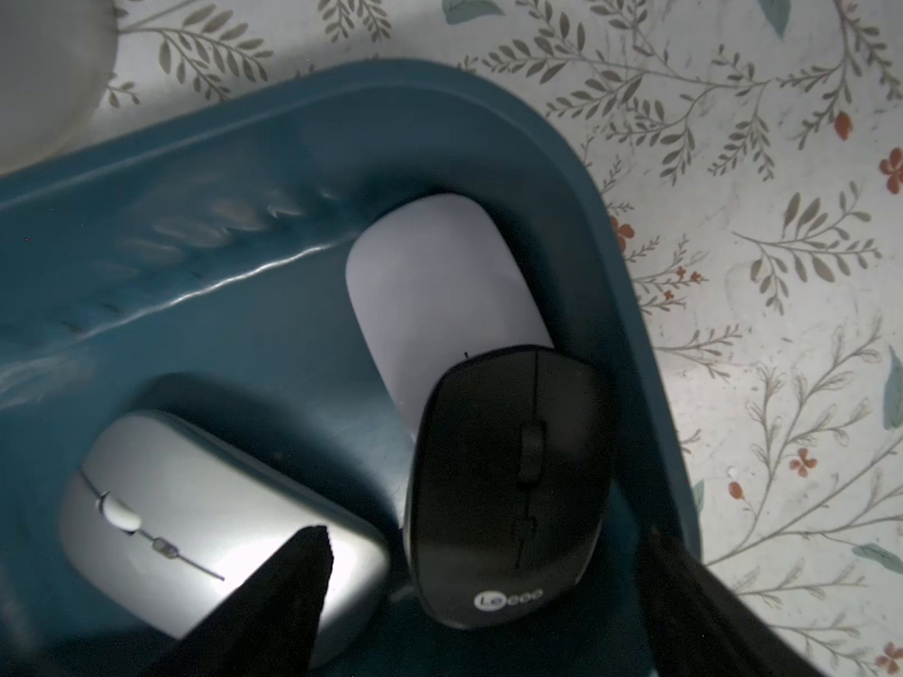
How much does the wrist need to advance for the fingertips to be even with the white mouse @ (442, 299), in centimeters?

5.4 cm more.

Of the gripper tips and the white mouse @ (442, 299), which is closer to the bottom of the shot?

The gripper tips are closer to the bottom edge than the white mouse @ (442, 299).

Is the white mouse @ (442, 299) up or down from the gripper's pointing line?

Go up.

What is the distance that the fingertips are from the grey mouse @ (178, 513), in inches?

Roughly 4.0 in.

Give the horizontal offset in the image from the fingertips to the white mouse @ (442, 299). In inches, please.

Approximately 0.6 in left.

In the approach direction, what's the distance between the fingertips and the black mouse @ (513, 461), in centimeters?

Around 0.9 cm to go.

